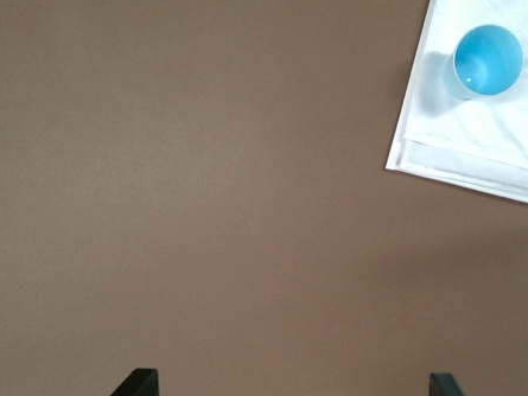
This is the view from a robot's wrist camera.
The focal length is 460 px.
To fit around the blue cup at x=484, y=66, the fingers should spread 0.076 m.
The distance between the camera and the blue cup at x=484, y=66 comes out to 0.515 m.
